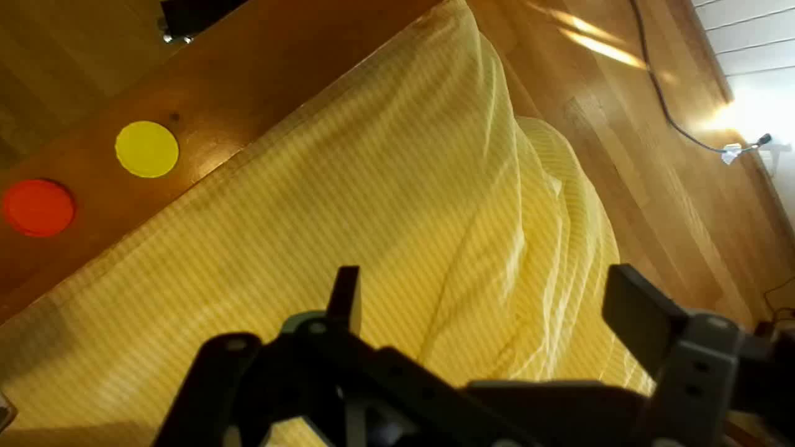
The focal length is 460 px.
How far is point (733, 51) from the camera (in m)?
1.588
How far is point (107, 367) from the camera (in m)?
0.374
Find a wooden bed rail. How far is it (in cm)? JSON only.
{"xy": [218, 105], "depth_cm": 36.8}
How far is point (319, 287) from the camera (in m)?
0.410
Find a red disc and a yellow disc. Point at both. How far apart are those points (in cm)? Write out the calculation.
Red disc: at (39, 208), depth ~ 34.5 cm
Yellow disc: at (147, 148), depth ~ 36.0 cm
Offset in the image plane ~ 8.8 cm
Depth offset = 36.0 - 34.5 = 1.5 cm
Distance = sqrt(offset in the image plane**2 + depth offset**2) = sqrt(8.8**2 + 1.5**2) = 8.9 cm
